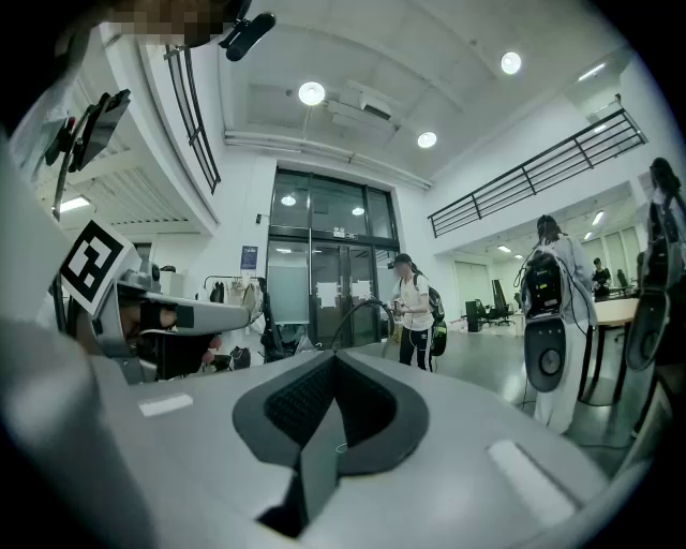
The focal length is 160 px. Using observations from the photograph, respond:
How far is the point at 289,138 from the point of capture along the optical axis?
3152 mm

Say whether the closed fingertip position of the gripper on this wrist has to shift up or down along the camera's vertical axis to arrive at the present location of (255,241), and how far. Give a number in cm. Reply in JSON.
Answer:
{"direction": "up", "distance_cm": 58.8}

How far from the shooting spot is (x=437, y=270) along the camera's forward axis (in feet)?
14.90

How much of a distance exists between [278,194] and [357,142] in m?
2.98

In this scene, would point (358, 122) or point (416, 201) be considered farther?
point (416, 201)

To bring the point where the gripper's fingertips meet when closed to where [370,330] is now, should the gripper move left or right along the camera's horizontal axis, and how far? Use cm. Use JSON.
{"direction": "right", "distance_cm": 74.4}

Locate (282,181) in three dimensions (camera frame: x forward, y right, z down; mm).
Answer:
(3731, -1471, -2247)

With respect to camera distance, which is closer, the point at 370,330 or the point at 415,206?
the point at 370,330

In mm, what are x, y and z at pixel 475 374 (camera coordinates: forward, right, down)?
(1520, 1778, 1386)

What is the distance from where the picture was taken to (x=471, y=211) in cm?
351.8

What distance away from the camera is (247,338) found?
7.832 ft

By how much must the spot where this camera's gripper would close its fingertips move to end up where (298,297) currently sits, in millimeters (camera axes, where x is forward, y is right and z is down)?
(3218, -865, 547)

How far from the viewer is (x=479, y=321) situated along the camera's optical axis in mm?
4048

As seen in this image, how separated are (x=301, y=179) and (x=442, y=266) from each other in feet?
16.15

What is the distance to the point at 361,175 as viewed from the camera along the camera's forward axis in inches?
166.49

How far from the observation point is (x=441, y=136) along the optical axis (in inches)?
138.50

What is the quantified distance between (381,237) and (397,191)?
1728 millimetres

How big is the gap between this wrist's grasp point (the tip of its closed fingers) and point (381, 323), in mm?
4060

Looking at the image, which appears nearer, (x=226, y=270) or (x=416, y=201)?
(x=226, y=270)

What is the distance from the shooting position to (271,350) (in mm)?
2518

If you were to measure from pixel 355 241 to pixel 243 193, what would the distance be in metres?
2.80

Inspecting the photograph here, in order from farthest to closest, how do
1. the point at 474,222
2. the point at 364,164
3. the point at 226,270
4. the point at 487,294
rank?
the point at 487,294, the point at 364,164, the point at 474,222, the point at 226,270

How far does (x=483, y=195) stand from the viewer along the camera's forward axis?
312.2cm

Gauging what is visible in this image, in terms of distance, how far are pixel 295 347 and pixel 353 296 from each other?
5.588ft

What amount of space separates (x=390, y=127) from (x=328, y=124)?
5.566 feet

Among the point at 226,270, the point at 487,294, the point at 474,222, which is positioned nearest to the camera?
the point at 226,270

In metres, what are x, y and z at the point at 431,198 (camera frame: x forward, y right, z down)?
(4.798, 3.106, -2.383)
